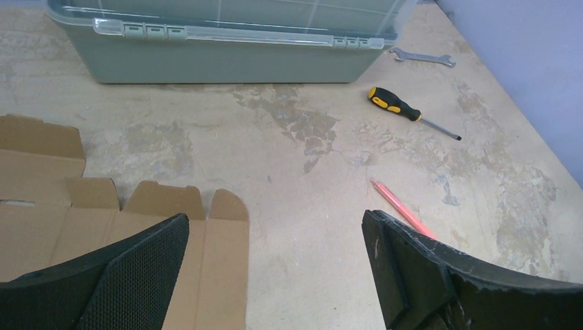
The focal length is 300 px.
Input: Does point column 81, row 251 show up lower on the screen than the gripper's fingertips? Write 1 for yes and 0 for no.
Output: 1.
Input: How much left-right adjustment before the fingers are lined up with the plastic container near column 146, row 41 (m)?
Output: My estimate is 0.152 metres to the left.
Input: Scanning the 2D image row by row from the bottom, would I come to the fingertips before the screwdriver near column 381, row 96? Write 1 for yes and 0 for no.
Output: 1.
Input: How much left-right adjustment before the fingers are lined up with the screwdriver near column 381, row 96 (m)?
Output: My estimate is 0.154 metres to the right.
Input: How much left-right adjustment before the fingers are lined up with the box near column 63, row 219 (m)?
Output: My estimate is 0.228 metres to the left.
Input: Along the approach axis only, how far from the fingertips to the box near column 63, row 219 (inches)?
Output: 3.1 inches in the pointing direction.
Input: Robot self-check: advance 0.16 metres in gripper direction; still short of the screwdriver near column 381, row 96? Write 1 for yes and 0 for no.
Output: 1
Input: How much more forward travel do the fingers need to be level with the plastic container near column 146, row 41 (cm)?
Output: Still 23.1 centimetres.
